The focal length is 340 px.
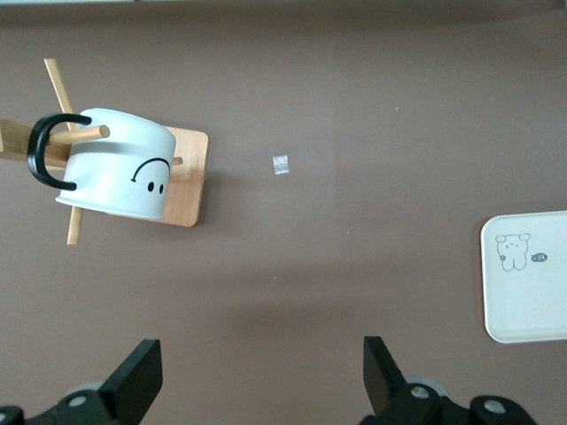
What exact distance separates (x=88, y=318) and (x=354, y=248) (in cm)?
47.5

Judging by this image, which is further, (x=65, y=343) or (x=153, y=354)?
(x=65, y=343)

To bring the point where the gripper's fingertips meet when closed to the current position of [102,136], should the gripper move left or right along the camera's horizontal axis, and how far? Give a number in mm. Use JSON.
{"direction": "left", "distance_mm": 124}

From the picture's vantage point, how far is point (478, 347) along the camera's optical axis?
591 millimetres

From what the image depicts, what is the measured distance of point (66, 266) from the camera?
1.919 feet

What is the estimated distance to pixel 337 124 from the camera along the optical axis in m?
0.575

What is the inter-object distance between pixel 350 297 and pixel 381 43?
1.413 ft

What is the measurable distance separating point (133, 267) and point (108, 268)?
4.3cm

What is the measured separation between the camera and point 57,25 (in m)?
0.569

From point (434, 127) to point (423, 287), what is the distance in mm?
273

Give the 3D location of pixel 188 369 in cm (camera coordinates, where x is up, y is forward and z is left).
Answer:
(-26.6, 59.2, 17.0)

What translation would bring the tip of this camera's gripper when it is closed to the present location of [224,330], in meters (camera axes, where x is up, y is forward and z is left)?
(-0.135, 0.425, 0.096)

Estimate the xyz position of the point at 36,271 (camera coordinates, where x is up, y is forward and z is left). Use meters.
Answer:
(-0.095, 0.585, 0.429)

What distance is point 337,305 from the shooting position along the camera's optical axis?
588 millimetres

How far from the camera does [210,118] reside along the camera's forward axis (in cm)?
57.5

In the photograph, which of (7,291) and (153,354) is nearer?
(153,354)

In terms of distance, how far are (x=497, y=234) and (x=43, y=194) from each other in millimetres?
776

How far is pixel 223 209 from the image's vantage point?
0.581 meters

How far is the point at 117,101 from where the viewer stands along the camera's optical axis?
0.574 meters

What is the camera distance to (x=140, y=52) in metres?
0.571

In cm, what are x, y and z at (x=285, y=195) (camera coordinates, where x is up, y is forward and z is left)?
(3.6, 58.0, 0.1)

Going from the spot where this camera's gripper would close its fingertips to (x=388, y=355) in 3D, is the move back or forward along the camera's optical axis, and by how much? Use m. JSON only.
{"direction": "back", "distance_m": 0.035}

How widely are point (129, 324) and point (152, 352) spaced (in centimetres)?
51.4

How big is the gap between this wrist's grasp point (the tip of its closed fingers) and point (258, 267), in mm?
423
